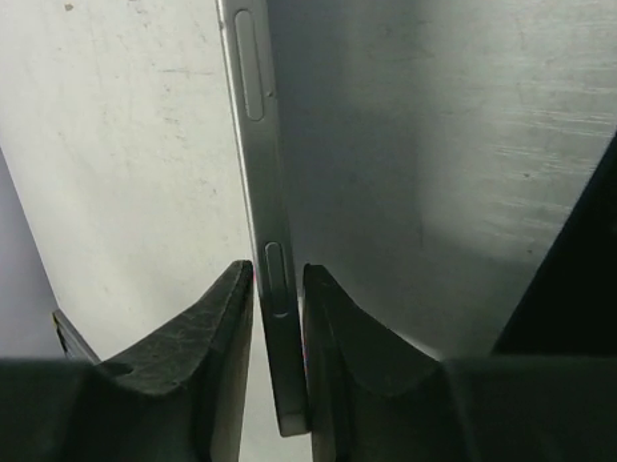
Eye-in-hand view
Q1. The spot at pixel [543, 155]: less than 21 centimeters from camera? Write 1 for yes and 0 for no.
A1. 1

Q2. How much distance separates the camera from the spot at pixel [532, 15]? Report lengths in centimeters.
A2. Approx. 8.6 centimeters

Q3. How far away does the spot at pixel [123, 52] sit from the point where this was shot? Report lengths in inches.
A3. Approx. 8.6 inches

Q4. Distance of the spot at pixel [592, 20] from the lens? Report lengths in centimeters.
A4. Approx. 7.9 centimeters

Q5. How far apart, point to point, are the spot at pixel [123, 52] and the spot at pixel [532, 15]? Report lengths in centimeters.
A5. Approx. 18.2 centimeters

